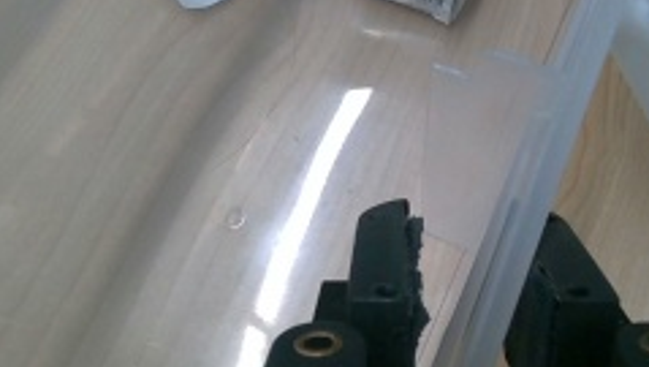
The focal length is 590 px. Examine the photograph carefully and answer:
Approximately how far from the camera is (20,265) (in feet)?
0.611

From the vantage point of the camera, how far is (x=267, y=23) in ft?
0.686

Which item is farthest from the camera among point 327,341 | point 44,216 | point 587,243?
point 44,216

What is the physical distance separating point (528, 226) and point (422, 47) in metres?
0.128

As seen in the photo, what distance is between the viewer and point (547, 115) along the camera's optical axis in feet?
0.285

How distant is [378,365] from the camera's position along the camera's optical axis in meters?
0.074

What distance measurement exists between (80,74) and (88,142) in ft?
0.084

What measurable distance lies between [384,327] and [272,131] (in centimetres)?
12.7

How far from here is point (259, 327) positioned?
17.1 cm

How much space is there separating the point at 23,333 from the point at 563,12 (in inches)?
7.85

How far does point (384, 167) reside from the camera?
7.30 inches

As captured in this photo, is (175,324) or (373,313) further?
(175,324)

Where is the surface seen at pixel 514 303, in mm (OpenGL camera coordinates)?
(27, -17, -81)

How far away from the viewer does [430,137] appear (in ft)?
0.606

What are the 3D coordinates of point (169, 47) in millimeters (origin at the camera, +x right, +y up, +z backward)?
(-51, 45, -209)

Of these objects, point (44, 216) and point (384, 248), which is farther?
point (44, 216)

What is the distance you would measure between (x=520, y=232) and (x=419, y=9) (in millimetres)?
140

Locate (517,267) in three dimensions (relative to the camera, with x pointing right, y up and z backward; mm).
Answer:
(28, -12, -82)

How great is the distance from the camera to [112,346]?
0.174 m

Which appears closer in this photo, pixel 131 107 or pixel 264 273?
pixel 264 273

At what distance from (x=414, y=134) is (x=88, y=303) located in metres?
0.110

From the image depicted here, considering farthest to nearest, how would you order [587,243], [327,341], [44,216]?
1. [44,216]
2. [587,243]
3. [327,341]

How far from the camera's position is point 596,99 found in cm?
18.6
